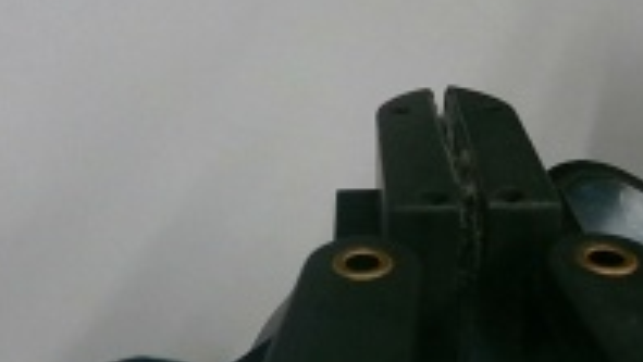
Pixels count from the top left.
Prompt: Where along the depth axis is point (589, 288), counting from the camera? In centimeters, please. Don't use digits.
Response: seven centimetres

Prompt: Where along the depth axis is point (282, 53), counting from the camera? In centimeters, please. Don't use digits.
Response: twenty-five centimetres

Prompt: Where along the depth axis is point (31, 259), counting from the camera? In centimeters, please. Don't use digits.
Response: nineteen centimetres

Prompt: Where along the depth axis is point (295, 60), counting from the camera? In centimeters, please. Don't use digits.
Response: twenty-five centimetres

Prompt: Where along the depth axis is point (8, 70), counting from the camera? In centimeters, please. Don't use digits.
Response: twenty-two centimetres

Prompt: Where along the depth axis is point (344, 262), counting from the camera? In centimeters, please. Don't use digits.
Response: eight centimetres

